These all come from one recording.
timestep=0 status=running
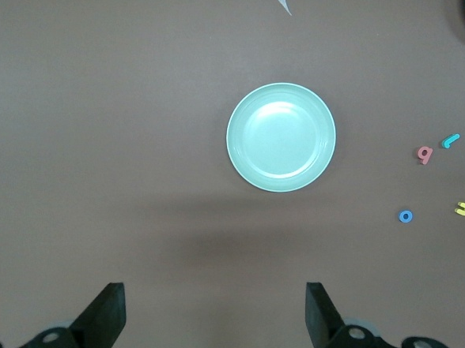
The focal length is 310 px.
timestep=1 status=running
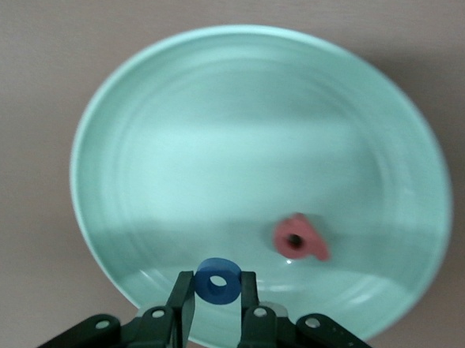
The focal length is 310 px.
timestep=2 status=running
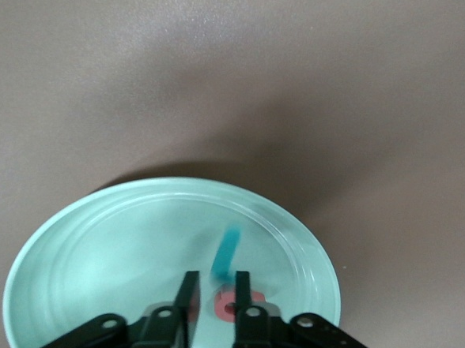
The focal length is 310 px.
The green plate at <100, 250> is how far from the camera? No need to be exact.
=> about 19 cm
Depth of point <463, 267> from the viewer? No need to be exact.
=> about 22 cm
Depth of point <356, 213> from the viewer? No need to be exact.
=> about 20 cm
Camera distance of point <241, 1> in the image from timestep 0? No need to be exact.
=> about 54 cm
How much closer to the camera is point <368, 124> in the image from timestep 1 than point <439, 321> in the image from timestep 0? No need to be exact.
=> 48 cm
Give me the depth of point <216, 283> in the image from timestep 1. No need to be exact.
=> about 16 cm
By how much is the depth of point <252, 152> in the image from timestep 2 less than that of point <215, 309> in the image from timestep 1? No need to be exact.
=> 3 cm
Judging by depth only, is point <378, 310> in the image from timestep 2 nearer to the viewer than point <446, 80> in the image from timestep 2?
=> no
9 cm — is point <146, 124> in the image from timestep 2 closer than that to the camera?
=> no
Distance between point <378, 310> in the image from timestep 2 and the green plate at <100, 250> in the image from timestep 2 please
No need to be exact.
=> about 20 cm
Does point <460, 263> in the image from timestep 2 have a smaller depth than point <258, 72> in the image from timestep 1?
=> no
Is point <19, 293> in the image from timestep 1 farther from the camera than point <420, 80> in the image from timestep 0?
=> no
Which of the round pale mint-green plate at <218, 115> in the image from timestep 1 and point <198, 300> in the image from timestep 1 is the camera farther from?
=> point <198, 300> in the image from timestep 1
